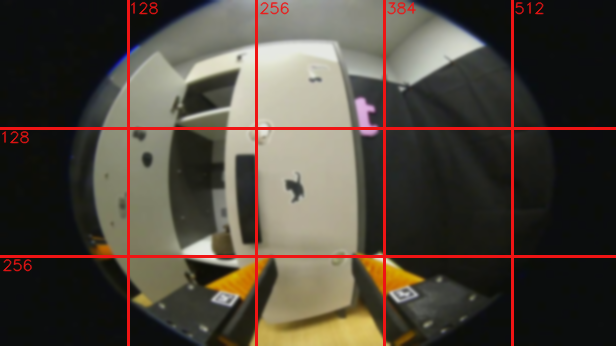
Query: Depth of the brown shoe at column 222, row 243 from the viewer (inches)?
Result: roughly 12.9 in
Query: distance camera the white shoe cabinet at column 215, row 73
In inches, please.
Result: roughly 13.5 in
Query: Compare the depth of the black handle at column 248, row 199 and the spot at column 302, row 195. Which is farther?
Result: the spot at column 302, row 195
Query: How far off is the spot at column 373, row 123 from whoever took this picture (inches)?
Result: roughly 30.1 in
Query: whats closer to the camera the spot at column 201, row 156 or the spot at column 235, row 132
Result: the spot at column 235, row 132
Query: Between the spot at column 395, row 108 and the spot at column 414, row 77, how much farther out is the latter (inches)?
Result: roughly 11.2 in
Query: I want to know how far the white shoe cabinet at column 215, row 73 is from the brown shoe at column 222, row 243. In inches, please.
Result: roughly 21.5 in
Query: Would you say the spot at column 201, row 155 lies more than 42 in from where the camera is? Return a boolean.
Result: false
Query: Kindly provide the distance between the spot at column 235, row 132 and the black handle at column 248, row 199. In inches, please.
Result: roughly 5.8 in
